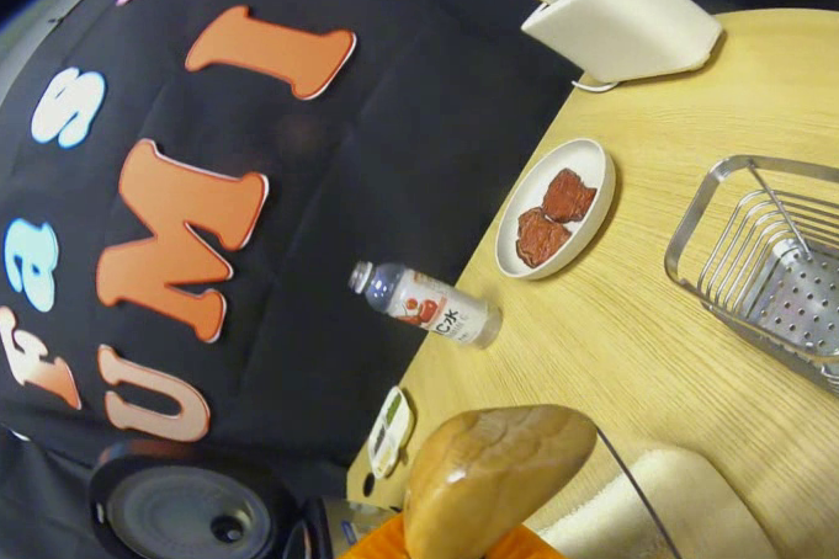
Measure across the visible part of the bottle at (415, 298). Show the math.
Real size ≈ 19.2 cm
Edge pixels: (353, 273), (497, 331)
Size in the image = √((497 - 353)² + (331 - 273)²) = 155 px
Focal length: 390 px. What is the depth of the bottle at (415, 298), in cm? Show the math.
Depth = focal length · real size / size in the image = 390 · 19.2 / 155 = 48.3 cm
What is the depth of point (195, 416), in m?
0.74
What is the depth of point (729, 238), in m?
0.22
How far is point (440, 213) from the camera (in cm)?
66.4
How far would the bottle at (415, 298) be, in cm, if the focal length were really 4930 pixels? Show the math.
Depth = focal length · real size / size in the image = 4930 · 19.2 / 155 = 610.7 cm
